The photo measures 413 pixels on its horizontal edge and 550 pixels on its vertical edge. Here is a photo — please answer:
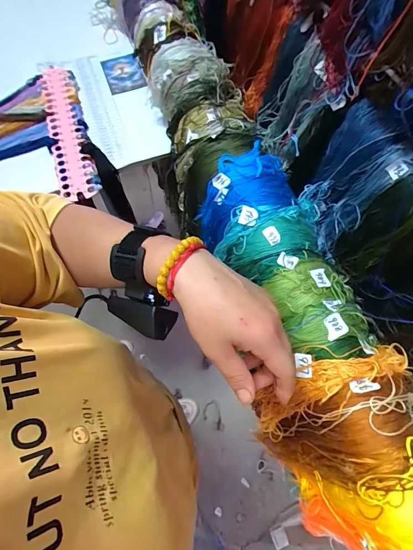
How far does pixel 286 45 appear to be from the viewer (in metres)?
0.464

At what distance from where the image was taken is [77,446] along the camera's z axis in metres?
0.221

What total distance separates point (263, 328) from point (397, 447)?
0.178 m

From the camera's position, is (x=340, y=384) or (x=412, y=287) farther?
(x=412, y=287)

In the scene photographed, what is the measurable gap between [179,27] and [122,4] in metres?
0.175

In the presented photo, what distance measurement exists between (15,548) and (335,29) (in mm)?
513

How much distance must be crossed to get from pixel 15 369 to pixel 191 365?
3.793 ft

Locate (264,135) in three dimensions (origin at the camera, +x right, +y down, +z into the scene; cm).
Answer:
(10.0, -24.2, 56.7)

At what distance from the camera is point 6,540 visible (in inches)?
6.52

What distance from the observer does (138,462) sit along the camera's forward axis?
0.859 feet

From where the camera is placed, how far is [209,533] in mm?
1145

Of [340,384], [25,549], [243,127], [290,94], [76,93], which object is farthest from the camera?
[76,93]

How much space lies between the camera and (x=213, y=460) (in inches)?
48.52

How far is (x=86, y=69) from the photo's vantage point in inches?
23.36

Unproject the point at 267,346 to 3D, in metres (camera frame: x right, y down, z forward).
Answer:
(0.045, 0.053, 0.245)

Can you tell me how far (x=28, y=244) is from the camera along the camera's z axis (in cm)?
28.4

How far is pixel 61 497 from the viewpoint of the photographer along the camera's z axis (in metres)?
0.197

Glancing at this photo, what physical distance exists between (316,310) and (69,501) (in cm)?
26.4

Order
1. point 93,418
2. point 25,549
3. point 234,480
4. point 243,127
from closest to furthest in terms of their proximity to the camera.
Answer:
point 25,549
point 93,418
point 243,127
point 234,480

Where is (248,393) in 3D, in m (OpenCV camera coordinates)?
(0.033, 0.094, 0.259)

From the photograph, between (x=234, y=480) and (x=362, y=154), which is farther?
(x=234, y=480)

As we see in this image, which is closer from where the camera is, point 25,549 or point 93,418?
point 25,549

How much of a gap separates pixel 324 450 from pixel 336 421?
7.1 centimetres
